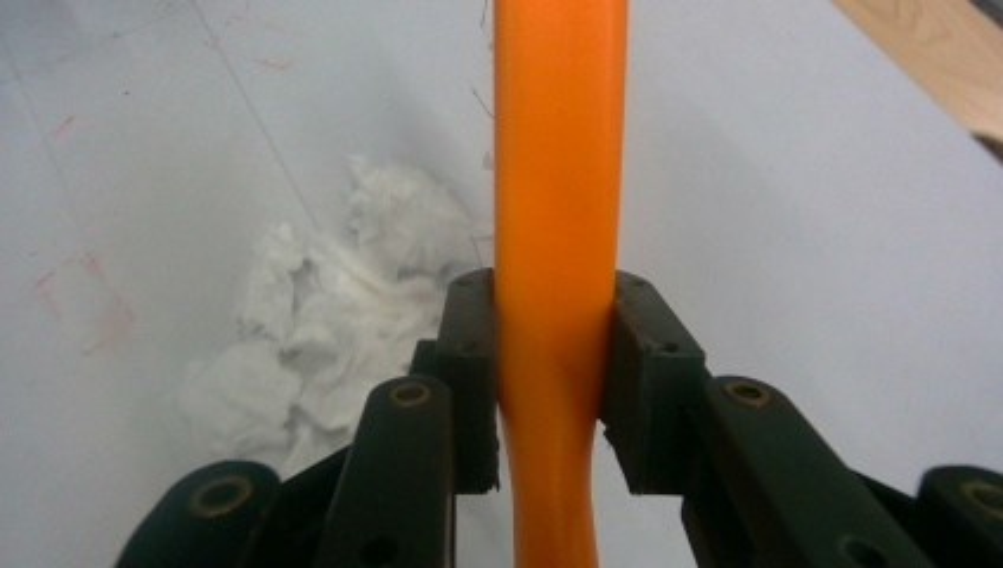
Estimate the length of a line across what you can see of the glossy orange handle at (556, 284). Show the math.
Physical size ≈ 2.1 cm
Endpoints: (495, 284), (613, 284)
Size in pixels = 613 − 495 = 118 px
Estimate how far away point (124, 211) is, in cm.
23.5
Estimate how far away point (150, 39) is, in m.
0.266
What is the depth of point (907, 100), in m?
0.263
